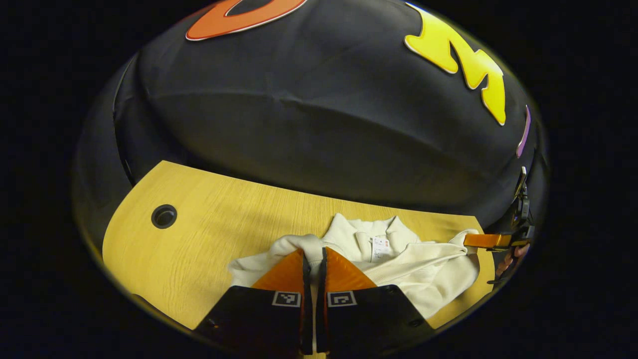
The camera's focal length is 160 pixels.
Q: Camera-to-point column 376, row 141 range?
A: 13.7 cm
B: 25.3 cm
A: B
Q: Identify whichever of point column 303, row 207 and the desk at column 209, row 234 lies farther from the camera.
A: point column 303, row 207
B: the desk at column 209, row 234
A: A
Q: Checking: how far is point column 184, row 188 from my camera right now?
A: 3.8 cm
B: 19.8 cm
C: 6.6 cm
D: 11.4 cm
A: B
